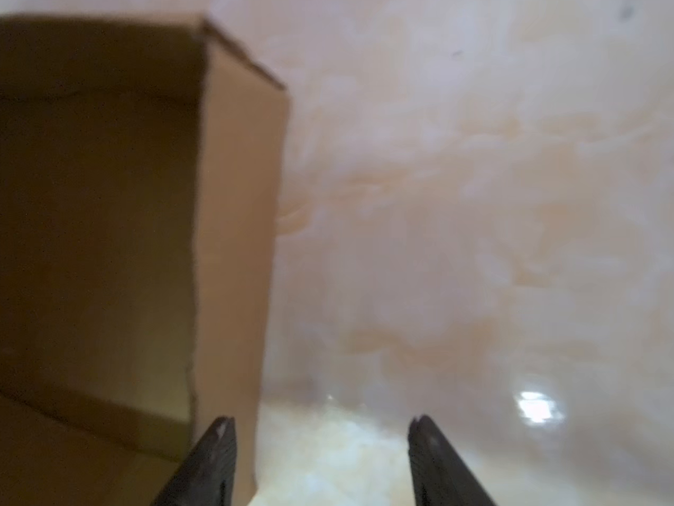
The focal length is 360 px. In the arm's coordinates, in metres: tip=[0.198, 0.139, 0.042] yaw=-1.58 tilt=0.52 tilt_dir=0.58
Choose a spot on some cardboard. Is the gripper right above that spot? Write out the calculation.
Cardboard: at (52, 159)
Spot straight below the gripper: (344, 380)
Offset right in the image ≈ -0.127 m
Offset up in the image ≈ 0.079 m
Image right, in the arm's axes = (cos(yaw), sin(yaw)) = (cos(-1.58), sin(-1.58)) = (-0.009, -1.000)
Image up, in the arm's axes = (-sin(yaw), cos(yaw)) = (1.000, -0.009)
Move = offset right × image right + offset up × image up = -0.127 × (-0.009, -1.000) + 0.079 × (1.000, -0.009) = (0.080, 0.126) m
Goal = tip + move = (0.198, 0.139) + (0.080, 0.126) = (0.278, 0.265) m
Length of the move = √(0.080² + 0.126²) = 0.149 m
Lined up (within 0.02 m)? 0.149 ≥ 0.02, so no
